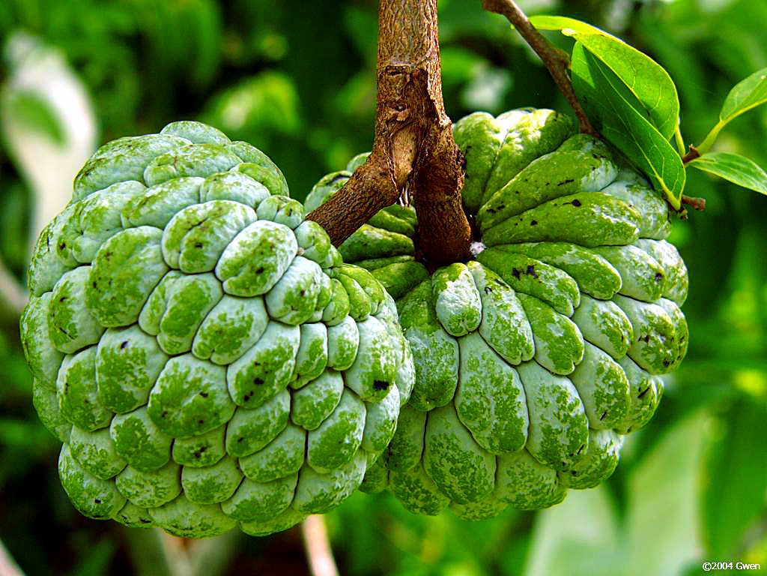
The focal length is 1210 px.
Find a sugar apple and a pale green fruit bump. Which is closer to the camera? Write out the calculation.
Sugar apple: pixel (204, 343), depth: about 22.7 cm
Pale green fruit bump: pixel (490, 397), depth: about 25.5 cm
Comparison: 22.7 < 25.5
Answer: sugar apple
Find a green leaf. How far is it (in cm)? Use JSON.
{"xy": [626, 124], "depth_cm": 27.2}
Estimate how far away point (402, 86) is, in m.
0.258
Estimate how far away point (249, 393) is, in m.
0.229
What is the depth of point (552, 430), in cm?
25.7
